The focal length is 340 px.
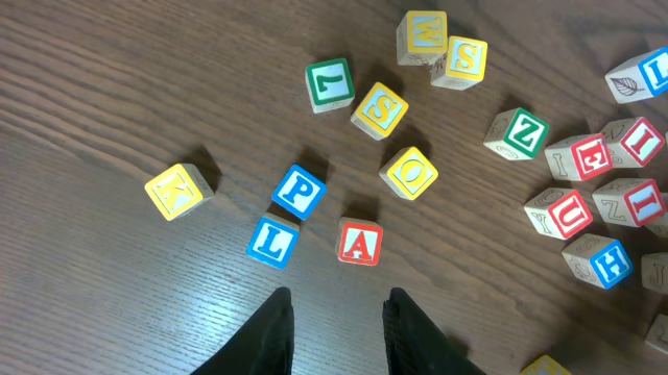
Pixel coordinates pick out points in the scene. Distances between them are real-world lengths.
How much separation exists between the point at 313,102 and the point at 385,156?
7.5cm

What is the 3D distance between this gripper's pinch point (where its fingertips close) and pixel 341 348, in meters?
0.212

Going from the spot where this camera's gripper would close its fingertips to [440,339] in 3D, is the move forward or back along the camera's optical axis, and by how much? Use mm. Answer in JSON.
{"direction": "back", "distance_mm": 29}

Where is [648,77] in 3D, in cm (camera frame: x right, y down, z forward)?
(24.5, -8.7, 26.4)

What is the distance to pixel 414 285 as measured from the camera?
285 mm

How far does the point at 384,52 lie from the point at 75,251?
28.8cm

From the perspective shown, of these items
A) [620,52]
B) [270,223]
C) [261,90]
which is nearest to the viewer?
[270,223]

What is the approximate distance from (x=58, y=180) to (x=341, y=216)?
0.218 meters

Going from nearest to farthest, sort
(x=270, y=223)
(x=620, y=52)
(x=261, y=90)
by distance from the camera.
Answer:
(x=270, y=223) → (x=261, y=90) → (x=620, y=52)

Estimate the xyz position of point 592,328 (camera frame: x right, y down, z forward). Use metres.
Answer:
(0.230, 0.127, 0.302)

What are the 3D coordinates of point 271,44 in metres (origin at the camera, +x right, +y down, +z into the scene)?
(-0.051, -0.113, 0.265)

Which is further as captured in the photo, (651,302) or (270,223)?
(651,302)

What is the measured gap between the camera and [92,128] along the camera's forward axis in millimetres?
256

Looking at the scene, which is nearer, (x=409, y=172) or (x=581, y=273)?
(x=409, y=172)

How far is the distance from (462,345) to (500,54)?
0.250 meters

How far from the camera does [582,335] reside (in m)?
0.302

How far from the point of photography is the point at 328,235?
0.276 meters

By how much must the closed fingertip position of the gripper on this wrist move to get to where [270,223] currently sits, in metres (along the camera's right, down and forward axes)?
(-0.046, -0.008, 0.145)

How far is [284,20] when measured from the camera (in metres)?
0.265

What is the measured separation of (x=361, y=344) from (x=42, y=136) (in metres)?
0.298

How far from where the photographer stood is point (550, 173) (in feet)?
0.956

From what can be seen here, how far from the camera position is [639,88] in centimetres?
27.1

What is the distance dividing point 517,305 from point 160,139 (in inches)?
12.91

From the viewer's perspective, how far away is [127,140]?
0.258 meters

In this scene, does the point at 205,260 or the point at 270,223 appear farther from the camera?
the point at 205,260

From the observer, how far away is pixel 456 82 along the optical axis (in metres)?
0.260

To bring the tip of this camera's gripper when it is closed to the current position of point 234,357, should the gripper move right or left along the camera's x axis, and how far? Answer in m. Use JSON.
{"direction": "left", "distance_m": 0.017}
